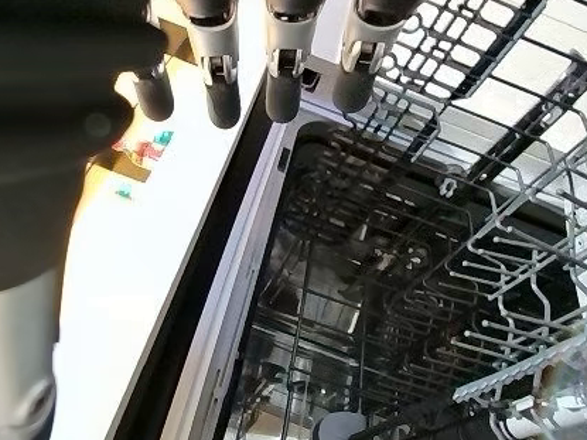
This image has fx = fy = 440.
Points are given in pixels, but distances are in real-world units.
Input: How much distance lies between pixel (328, 210) and pixel (419, 258), point to point? No need to be exact. Say it as you would aloud.
Output: Thirteen centimetres
Input: How far off is pixel (434, 112) from pixel (425, 289)? No need to be exact. Say it as you would aloud.
Output: Twenty-two centimetres
Input: Estimate the camera's range to pixel (419, 258). No need to be exact. Say it as you would aloud.
Output: Sixty centimetres
Input: Less than 32 centimetres from the camera: is that where pixel (328, 210) is?
Output: No
Input: Camera distance of pixel (460, 180)? No need to be exact. Say it as you would aloud.
Output: Fifty-four centimetres
Input: Tell me the distance from the viewpoint to pixel (442, 204). No need to be exact. Say it as you would aloud.
Output: Fifty-six centimetres
